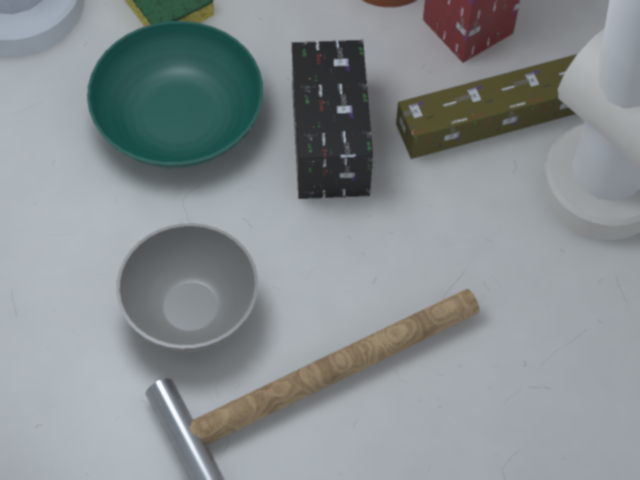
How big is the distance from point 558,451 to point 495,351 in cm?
10.8

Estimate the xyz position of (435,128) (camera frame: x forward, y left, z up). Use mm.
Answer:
(1423, -110, 106)

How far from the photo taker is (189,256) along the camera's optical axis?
54.25 inches

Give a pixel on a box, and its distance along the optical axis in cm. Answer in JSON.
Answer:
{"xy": [483, 108], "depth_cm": 143.5}

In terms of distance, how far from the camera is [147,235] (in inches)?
53.26

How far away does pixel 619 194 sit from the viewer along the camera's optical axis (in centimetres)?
138.2

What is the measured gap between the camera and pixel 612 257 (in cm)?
140.1

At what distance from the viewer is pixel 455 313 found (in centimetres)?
134.4

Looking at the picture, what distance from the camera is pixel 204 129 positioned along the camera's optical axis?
4.798ft

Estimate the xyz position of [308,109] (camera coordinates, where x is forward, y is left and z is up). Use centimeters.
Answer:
(139.3, 1.1, 12.2)

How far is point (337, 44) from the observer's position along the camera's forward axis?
1.431 meters

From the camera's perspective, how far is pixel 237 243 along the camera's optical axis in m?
1.350

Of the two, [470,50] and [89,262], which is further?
[470,50]

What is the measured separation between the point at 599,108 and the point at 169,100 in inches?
17.24

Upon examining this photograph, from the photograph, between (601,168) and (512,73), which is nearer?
(601,168)

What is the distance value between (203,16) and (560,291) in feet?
1.515

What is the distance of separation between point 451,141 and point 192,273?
0.284 metres
